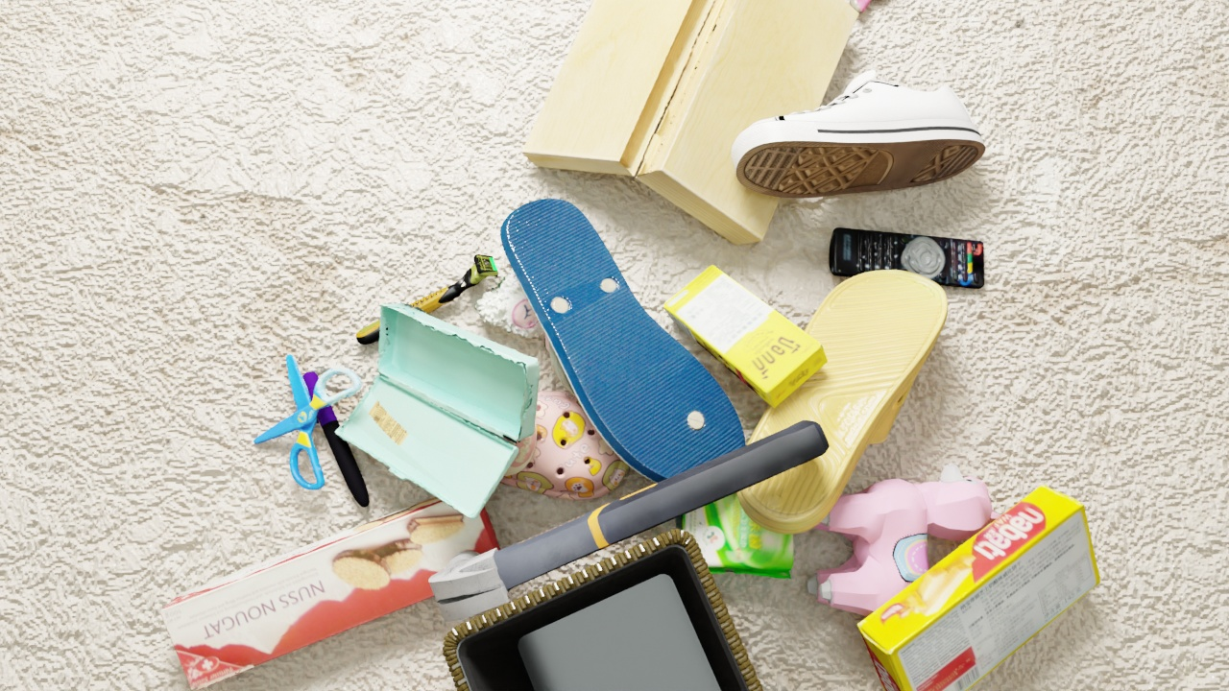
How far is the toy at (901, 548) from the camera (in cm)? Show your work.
Edge pixels: (820, 602), (978, 479)
Physical size across the view ≈ 16.6 cm
Size in the image = √((978 − 820)² + (602 − 479)²) = 200 px
Focal length ≈ 880 px
Depth = focal length × physical size ÷ size in the image = 880 × 16.6 ÷ 200 = 73.0 cm
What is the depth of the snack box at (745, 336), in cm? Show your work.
Edge pixels: (688, 283), (802, 384)
Physical size across the view ≈ 13.0 cm
Size in the image = √((802 − 688)² + (384 − 283)²) = 152 px
Depth = focal length × physical size ÷ size in the image = 880 × 13.0 ÷ 152 = 75.3 cm
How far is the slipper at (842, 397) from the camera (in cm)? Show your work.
Edge pixels: (903, 271), (771, 529)
Physical size across the view ≈ 24.6 cm
Size in the image = √((903 − 771)² + (529 − 271)²) = 290 px
Depth = focal length × physical size ÷ size in the image = 880 × 24.6 ÷ 290 = 74.6 cm
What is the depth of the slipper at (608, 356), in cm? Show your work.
Edge pixels: (508, 215), (703, 462)
Physical size across the view ≈ 27.0 cm
Size in the image = √((703 − 508)² + (462 − 215)²) = 315 px
Depth = focal length × physical size ÷ size in the image = 880 × 27.0 ÷ 315 = 75.4 cm
